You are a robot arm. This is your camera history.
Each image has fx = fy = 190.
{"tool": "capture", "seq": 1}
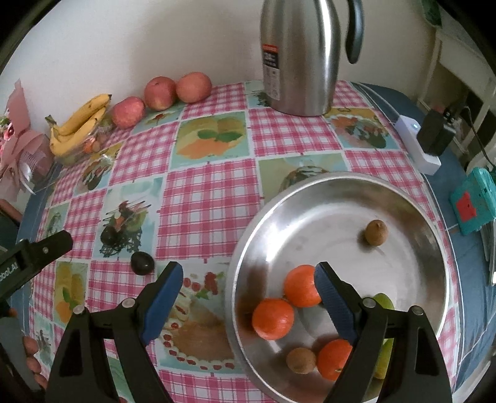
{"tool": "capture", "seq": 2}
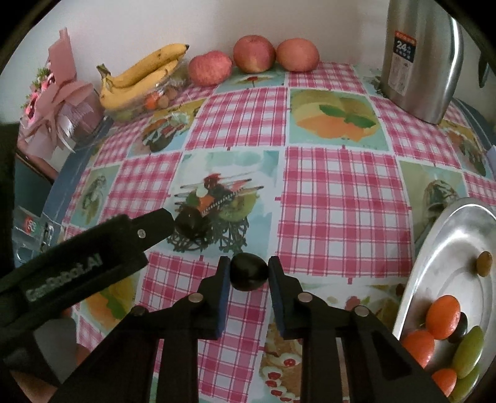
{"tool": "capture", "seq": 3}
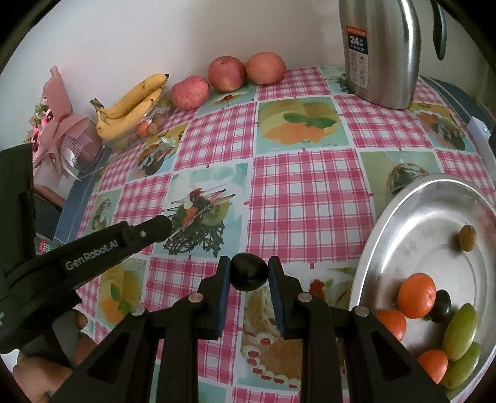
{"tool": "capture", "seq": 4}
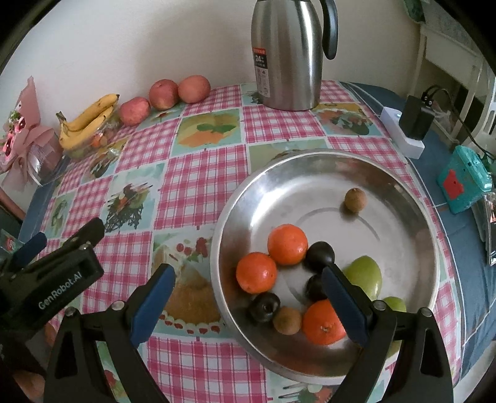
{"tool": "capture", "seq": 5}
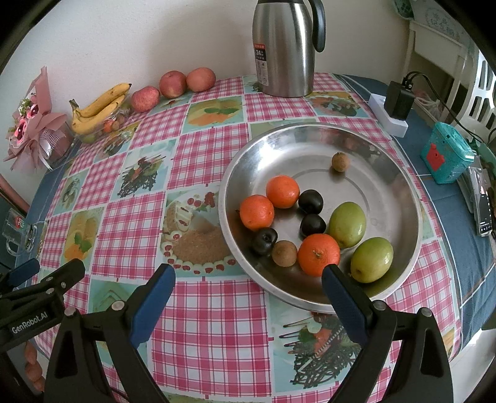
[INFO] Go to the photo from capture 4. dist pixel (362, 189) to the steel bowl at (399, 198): 48 millimeters
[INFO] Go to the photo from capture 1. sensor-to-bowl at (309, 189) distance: 173 millimeters
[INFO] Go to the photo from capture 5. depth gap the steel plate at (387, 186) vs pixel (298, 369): 70 millimeters
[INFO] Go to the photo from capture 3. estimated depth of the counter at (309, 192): 178 millimeters
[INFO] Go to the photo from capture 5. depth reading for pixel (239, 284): 177 millimeters
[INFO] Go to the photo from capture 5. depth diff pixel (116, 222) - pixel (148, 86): -129 millimeters
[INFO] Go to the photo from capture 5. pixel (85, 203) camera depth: 267 millimeters
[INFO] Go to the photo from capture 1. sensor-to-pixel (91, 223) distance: 227 millimeters
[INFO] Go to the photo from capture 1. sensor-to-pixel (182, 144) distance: 264 millimeters
